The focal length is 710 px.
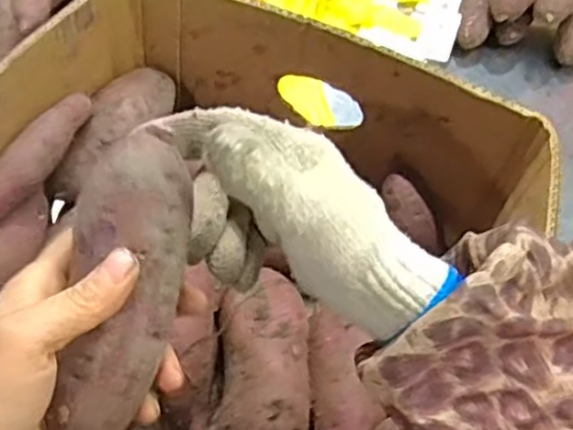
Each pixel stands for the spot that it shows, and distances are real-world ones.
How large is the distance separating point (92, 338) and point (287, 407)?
10.09 inches

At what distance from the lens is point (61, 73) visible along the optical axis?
1.758 ft

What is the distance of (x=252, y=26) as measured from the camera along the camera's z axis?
555 mm

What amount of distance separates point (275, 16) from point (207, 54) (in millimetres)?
77

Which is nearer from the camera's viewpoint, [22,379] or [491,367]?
[22,379]

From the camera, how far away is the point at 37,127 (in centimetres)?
49.7

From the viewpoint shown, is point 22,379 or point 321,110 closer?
point 22,379

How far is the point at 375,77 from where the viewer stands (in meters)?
0.548

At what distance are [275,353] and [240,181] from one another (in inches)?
10.87

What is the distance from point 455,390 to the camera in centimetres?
31.4

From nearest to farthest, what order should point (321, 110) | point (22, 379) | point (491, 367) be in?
point (22, 379) → point (491, 367) → point (321, 110)

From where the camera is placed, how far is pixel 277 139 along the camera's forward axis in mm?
331

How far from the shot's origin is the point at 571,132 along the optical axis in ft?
2.706

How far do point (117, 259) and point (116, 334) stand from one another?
32 mm

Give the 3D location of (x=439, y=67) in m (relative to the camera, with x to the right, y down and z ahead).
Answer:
(0.178, -0.170, 0.846)

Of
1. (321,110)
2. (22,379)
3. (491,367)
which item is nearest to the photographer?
(22,379)

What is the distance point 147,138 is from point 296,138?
7.4 cm

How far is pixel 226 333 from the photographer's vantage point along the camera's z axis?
21.81 inches

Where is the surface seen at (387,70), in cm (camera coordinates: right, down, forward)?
(7.5, -10.6, 53.8)

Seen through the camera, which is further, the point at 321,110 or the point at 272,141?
the point at 321,110

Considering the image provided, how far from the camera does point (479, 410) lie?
31.4 centimetres

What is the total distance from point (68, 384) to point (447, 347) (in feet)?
0.528

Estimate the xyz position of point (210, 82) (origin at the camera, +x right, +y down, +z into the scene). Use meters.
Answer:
(-0.066, -0.113, 0.615)
